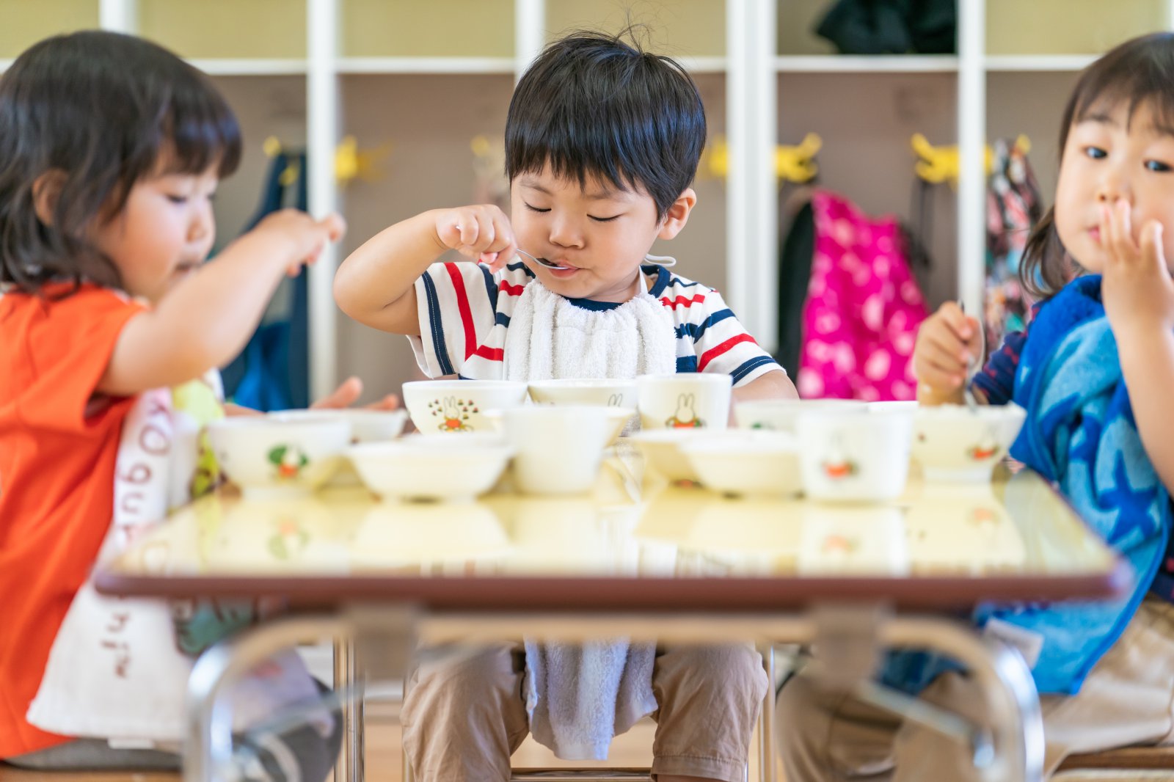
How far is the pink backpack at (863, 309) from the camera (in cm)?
404.6
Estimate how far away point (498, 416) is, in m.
1.83
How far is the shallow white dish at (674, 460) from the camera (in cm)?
179.3
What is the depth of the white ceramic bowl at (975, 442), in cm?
178.7
